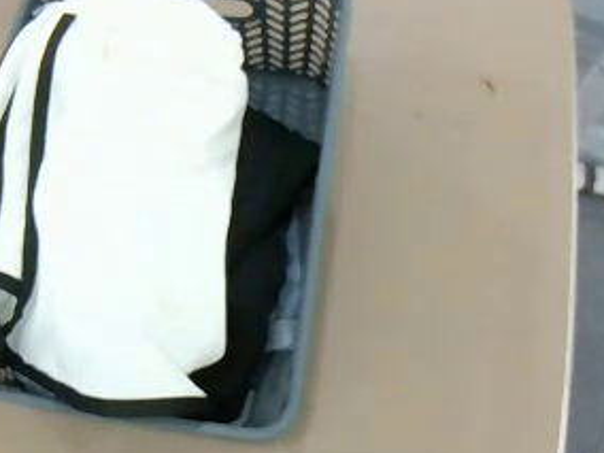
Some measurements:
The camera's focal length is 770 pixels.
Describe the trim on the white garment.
The white garment has black trim running along its edges.
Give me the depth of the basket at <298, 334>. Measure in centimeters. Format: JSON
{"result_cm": 42.4}
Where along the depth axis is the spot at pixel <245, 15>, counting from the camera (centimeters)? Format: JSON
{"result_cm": 54.4}
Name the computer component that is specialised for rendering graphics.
The GPU (graphics processing unit)
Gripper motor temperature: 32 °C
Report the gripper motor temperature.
The gripper motor temperature is 32 °C.
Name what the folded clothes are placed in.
A grey-blue plastic basket
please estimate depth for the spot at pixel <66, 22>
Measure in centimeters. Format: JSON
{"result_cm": 43.5}
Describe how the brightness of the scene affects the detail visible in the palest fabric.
The palest fabric is overexposed, so most of its surface detail is washed out.
